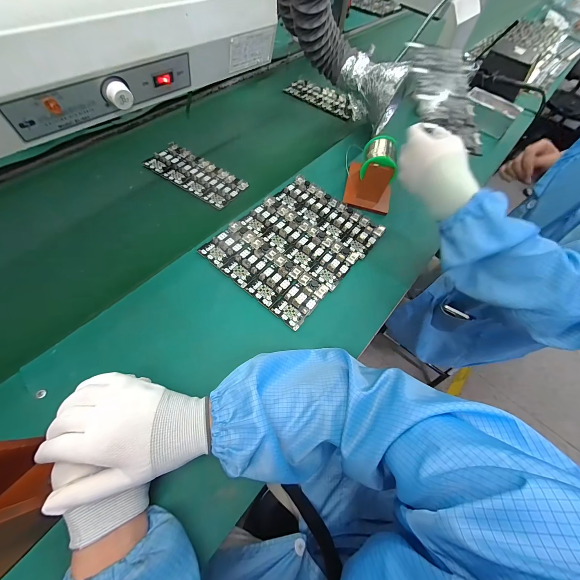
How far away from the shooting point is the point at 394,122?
64.5cm

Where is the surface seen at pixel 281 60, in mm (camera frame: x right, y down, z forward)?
(-29, -783, 840)

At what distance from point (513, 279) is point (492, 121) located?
2.032 ft

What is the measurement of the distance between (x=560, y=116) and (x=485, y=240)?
197.4 centimetres

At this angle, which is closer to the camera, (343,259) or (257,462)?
(257,462)

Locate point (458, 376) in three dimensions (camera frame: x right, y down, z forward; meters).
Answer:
(0.764, 0.393, 1.115)

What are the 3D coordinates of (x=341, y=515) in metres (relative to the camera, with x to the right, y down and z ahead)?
(0.085, 0.376, 0.411)

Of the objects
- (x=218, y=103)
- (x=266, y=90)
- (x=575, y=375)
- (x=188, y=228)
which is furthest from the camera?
(x=575, y=375)

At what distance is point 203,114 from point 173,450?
2.440 ft

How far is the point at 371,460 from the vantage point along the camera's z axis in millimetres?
263

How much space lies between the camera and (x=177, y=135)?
2.003ft

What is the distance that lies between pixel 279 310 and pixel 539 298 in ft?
1.12

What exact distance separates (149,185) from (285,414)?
0.54m

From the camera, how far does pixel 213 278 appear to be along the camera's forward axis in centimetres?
42.0

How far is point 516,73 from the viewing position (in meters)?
0.72

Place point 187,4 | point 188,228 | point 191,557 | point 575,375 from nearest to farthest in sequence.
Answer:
point 191,557, point 187,4, point 188,228, point 575,375

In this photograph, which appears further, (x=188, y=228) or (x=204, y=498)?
(x=188, y=228)

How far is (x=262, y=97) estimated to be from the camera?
27.92 inches

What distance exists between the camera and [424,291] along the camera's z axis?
0.69 meters

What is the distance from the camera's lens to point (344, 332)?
40.2 cm

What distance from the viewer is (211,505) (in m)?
0.29

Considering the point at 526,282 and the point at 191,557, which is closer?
the point at 191,557

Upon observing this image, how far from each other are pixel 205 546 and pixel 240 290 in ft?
1.05
